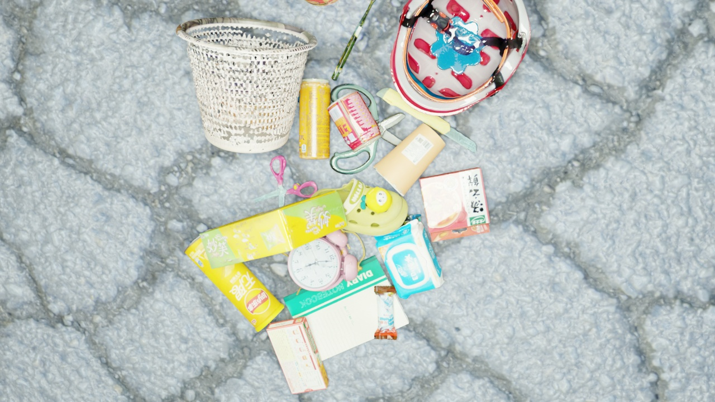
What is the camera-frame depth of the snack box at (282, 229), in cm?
89.7
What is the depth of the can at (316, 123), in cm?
95.3
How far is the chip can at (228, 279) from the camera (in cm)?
99.9
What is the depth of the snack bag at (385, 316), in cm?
98.1
